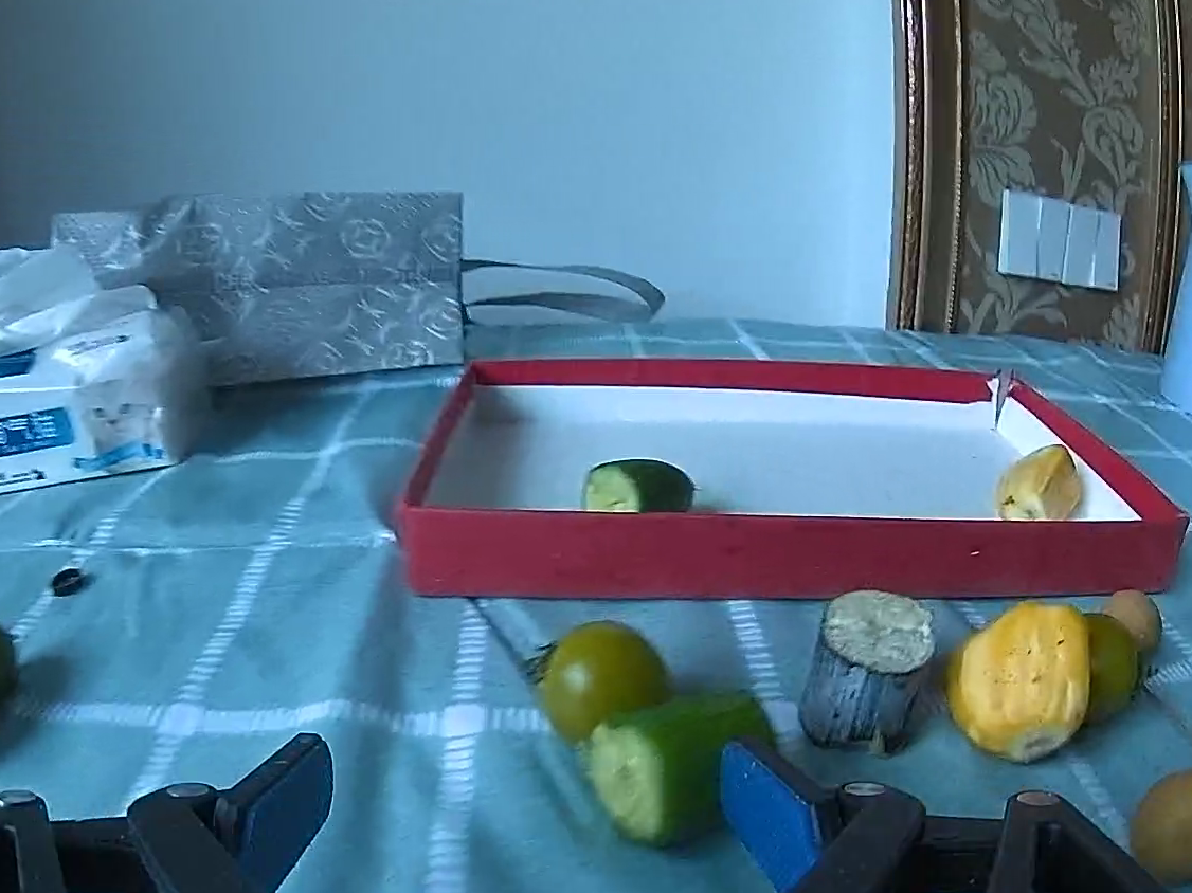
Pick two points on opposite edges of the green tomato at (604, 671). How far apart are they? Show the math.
True size: about 3.2 cm
Endpoints: (541, 702), (653, 649)
Apparent size = sqrt((653 - 541)^2 + (702 - 649)^2) = 124 px
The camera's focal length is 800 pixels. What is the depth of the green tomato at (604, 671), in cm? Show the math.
Distance = focal length * true size / apparent size = 800 * 3.2 / 124 = 20.6 cm
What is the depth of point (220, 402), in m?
0.489
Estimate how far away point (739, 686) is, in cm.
23.2
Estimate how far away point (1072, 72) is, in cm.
57.0
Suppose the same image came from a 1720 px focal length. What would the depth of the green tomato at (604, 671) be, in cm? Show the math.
Distance = focal length * true size / apparent size = 1720 * 3.2 / 124 = 44.4 cm
